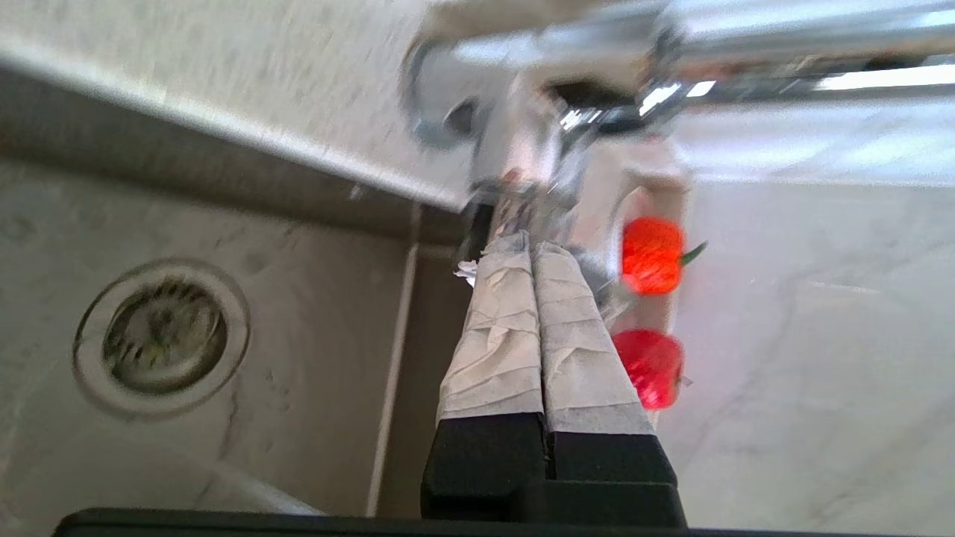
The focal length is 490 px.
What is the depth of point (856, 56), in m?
0.159
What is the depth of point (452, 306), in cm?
52.2
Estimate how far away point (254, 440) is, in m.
0.400
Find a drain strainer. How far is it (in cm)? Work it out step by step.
Position in the image: (164, 327)
Edge pixels: (161, 262), (161, 414)
Apparent size = 414 − 262 = 152 px
True size ≈ 10.5 cm
Depth = focal length × true size ÷ apparent size = 490 × 10.5 ÷ 152 = 33.8 cm
